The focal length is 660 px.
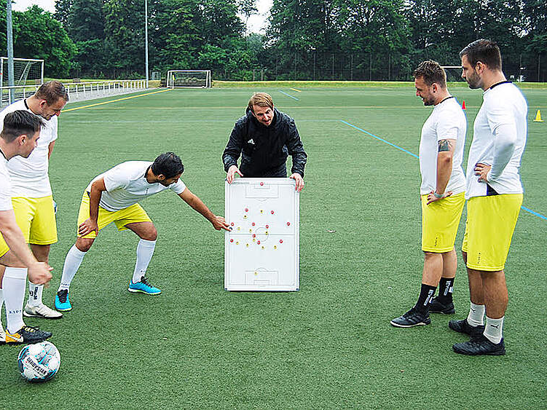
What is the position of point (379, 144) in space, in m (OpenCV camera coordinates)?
(2.58, -1.47, 16.15)

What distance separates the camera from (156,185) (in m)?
5.08

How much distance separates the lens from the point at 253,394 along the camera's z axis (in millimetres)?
3896

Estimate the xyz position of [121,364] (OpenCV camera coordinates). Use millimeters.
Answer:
(-992, 1040, 4248)

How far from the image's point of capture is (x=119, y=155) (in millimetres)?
14144

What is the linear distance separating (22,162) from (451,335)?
135 inches

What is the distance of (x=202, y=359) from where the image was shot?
4360 millimetres

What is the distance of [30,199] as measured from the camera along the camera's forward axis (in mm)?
4804

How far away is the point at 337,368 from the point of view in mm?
4289

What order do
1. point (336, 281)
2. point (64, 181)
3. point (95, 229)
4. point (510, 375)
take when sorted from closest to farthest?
1. point (510, 375)
2. point (95, 229)
3. point (336, 281)
4. point (64, 181)

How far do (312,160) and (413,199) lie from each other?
4126 millimetres

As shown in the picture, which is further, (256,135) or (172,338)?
(256,135)

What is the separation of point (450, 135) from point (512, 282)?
2.03 meters

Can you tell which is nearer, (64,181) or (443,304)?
(443,304)

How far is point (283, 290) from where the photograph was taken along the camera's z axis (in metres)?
5.82

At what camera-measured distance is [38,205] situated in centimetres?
485

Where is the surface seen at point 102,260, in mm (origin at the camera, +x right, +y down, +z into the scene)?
(-1741, 563, 6622)

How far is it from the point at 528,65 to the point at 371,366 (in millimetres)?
83851

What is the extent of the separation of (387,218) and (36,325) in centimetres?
493

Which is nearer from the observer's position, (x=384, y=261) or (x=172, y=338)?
(x=172, y=338)

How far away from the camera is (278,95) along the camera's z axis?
46.1 metres

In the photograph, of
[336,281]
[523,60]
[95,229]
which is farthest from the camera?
[523,60]

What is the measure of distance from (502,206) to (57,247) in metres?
4.74
